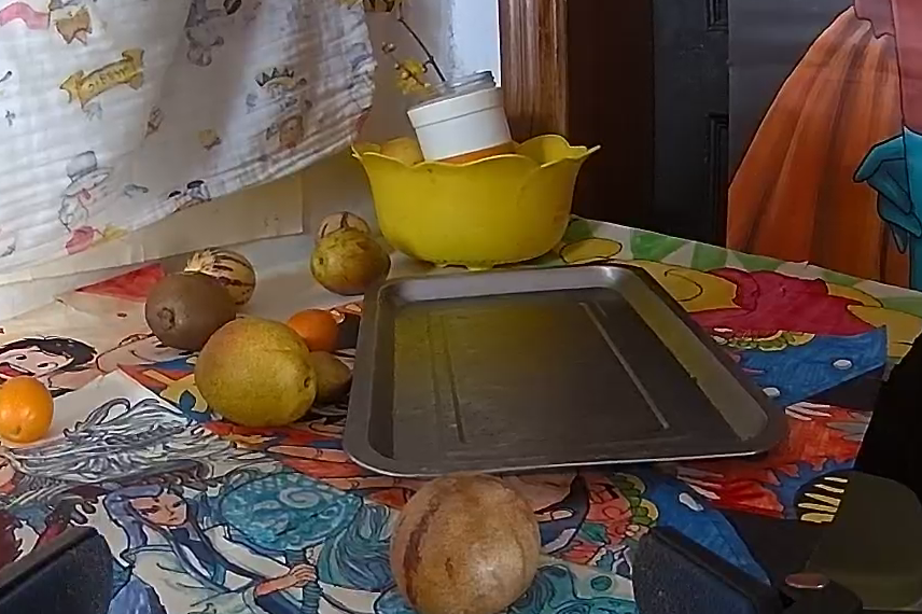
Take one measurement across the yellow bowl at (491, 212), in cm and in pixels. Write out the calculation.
Real span ≈ 16.7 cm
Edges: (376, 208), (572, 199)
Apparent span = √((572 − 376)² + (208 − 199)²) = 196 px
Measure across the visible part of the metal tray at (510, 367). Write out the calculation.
Real span ≈ 20.3 cm
Edges: (355, 379), (728, 358)
Apparent span = √((728 − 355)² + (379 − 358)²) = 374 px
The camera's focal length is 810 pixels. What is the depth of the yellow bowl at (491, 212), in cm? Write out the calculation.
Distance = focal length × real span ÷ apparent span = 810 × 16.7 ÷ 196 = 69.0 cm
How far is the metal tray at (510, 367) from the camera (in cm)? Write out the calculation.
Distance = focal length × real span ÷ apparent span = 810 × 20.3 ÷ 374 = 44.0 cm
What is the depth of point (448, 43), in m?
0.837
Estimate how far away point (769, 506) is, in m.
0.288
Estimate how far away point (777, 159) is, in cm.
84.0
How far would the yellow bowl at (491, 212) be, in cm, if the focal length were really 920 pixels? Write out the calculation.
Distance = focal length × real span ÷ apparent span = 920 × 16.7 ÷ 196 = 78.4 cm
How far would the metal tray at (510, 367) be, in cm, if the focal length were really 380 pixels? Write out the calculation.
Distance = focal length × real span ÷ apparent span = 380 × 20.3 ÷ 374 = 20.6 cm
